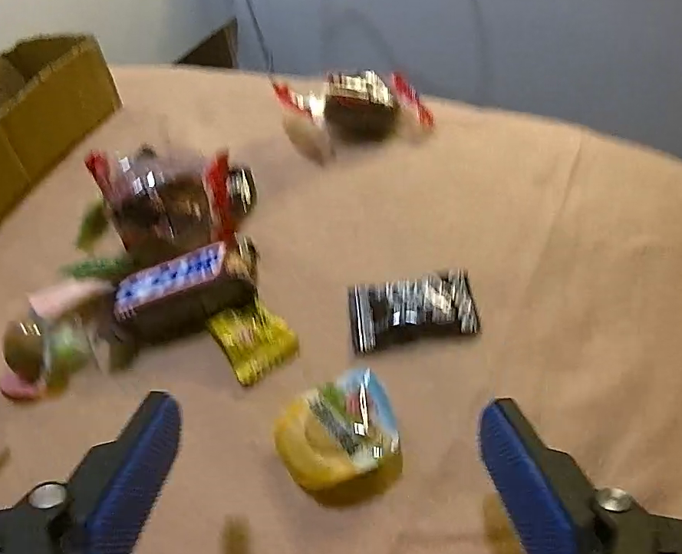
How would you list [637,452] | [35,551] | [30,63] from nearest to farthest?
[35,551] < [637,452] < [30,63]

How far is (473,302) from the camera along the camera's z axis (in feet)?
0.61

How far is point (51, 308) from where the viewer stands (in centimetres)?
18.6

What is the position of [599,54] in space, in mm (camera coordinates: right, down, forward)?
(361, -307, 531)

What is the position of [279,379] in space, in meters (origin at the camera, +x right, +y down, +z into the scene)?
(-0.024, 0.040, 0.179)

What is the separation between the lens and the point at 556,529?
6.8cm

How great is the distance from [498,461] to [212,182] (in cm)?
15.8

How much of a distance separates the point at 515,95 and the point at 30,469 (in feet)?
2.39

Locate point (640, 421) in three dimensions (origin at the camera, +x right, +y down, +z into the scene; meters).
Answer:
(0.114, 0.054, 0.146)

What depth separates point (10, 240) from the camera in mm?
246

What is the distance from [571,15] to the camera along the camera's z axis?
509 millimetres

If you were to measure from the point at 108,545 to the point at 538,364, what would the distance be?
15.6cm

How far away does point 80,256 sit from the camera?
0.23m

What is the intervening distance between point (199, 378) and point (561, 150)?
22.2 cm

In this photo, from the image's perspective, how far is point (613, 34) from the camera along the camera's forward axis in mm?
498

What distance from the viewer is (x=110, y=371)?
0.613 feet

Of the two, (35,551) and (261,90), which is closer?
(35,551)

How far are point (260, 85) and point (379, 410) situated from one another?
0.25 m

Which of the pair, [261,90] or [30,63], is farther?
[30,63]

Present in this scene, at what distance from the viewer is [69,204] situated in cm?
25.9

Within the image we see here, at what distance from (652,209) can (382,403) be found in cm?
17.7

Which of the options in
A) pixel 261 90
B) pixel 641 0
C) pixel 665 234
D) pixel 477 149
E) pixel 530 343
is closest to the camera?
pixel 530 343

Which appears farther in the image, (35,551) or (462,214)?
(462,214)
